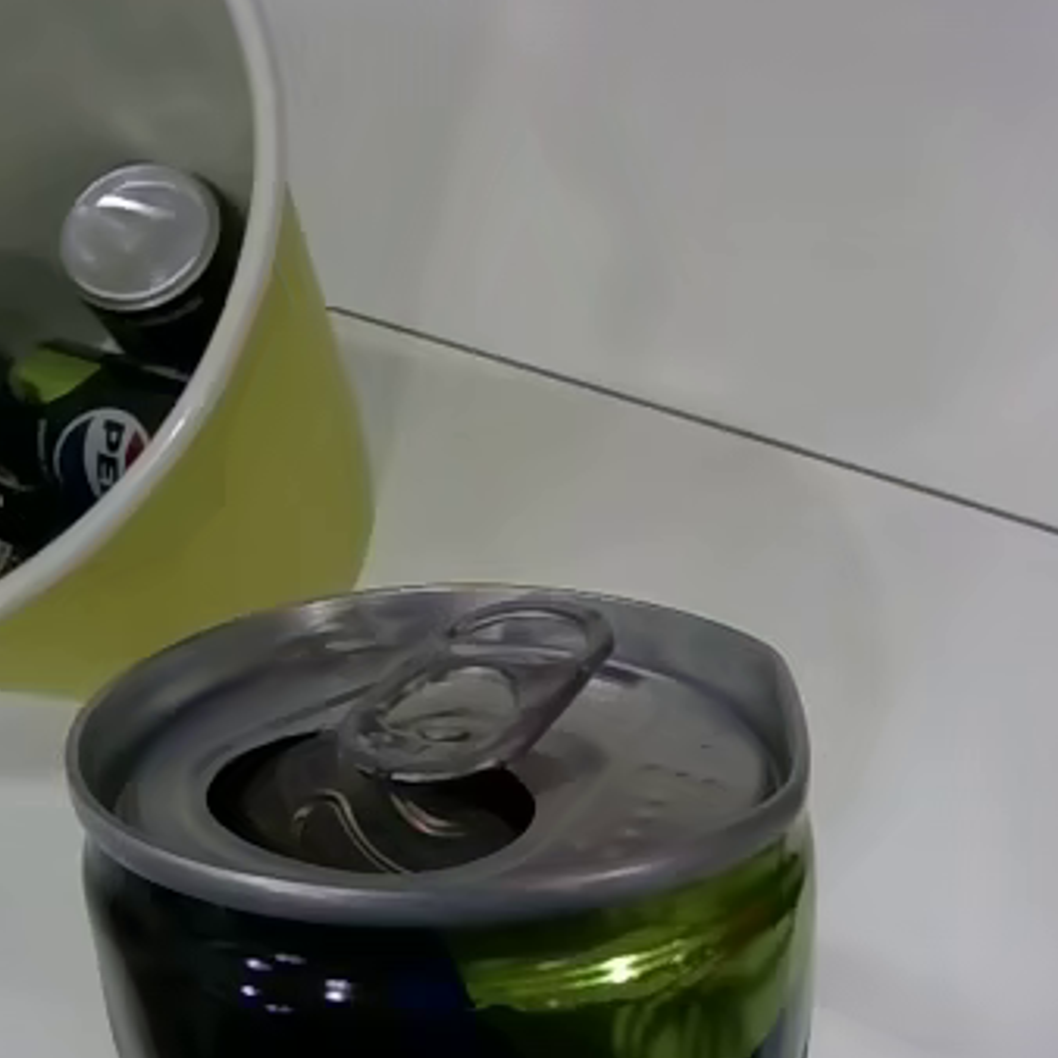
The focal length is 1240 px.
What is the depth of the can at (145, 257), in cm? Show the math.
True size: about 5.1 cm
Edges: (118, 342), (175, 170)
Apparent size = sqrt((175 - 118)^2 + (342 - 170)^2) = 181 px
Distance from the camera = focal length * true size / apparent size = 1240 * 5.1 / 181 = 34.9 cm
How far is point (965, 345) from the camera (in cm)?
45.0
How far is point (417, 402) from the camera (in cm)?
47.4
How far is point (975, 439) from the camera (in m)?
0.445
